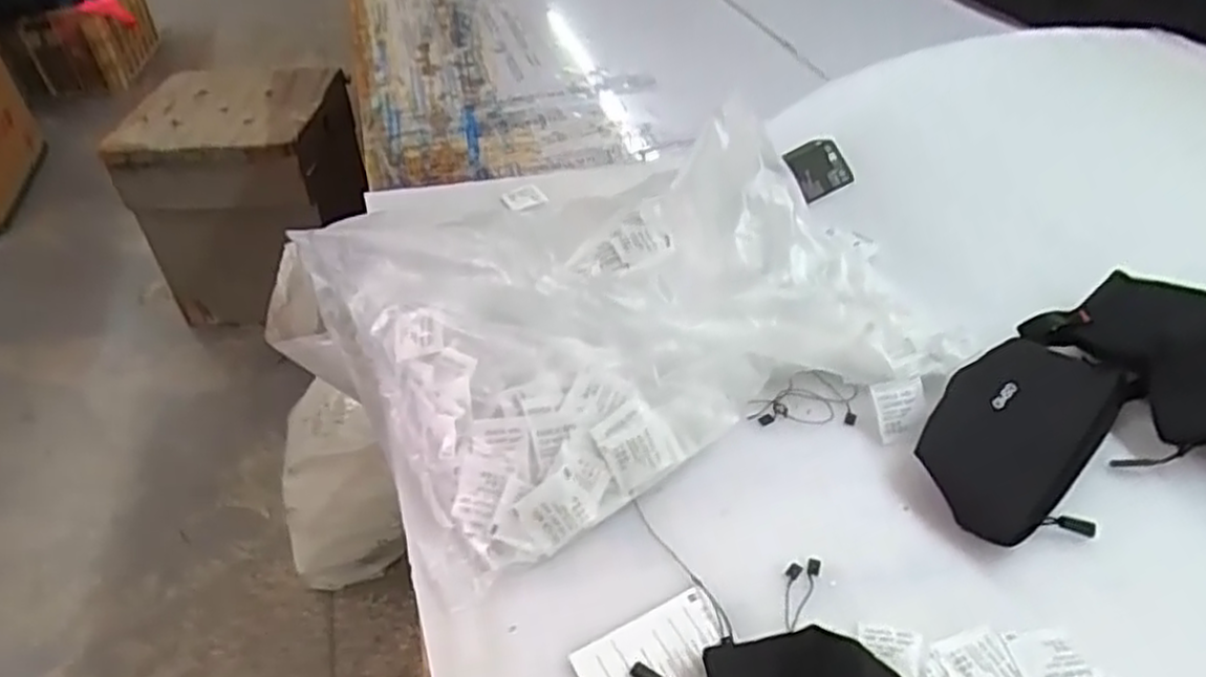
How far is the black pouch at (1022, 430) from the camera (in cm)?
54.8
